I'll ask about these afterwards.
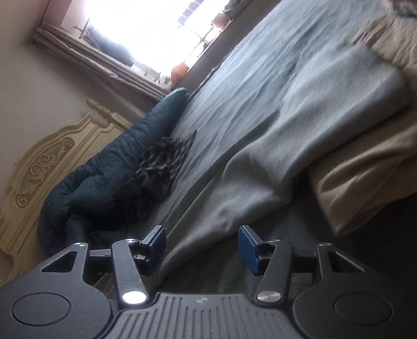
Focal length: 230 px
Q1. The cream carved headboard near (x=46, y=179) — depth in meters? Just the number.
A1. 1.30

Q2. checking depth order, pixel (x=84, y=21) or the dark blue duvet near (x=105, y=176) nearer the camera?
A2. dark blue duvet near (x=105, y=176)

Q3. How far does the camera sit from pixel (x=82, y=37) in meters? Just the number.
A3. 2.11

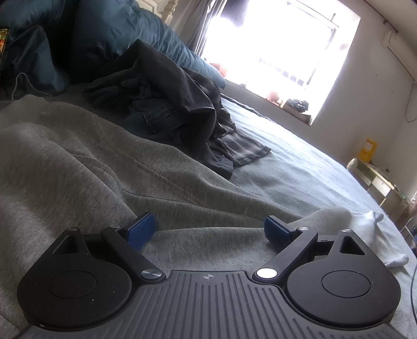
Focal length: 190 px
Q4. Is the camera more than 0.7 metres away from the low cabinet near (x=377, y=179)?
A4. yes

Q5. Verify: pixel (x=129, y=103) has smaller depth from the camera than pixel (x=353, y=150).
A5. yes

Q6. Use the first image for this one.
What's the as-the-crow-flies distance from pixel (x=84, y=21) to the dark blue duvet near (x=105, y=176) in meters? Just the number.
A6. 2.45

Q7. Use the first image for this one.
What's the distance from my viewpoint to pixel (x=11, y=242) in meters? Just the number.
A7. 0.92

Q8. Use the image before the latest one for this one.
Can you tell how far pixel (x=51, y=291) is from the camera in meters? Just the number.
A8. 0.05

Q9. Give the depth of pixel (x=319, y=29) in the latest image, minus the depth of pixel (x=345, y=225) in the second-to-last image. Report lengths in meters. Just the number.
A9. 1.65

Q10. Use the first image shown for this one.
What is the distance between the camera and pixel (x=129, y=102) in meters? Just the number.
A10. 2.30

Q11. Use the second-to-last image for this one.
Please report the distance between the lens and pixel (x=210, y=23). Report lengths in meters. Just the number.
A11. 2.31

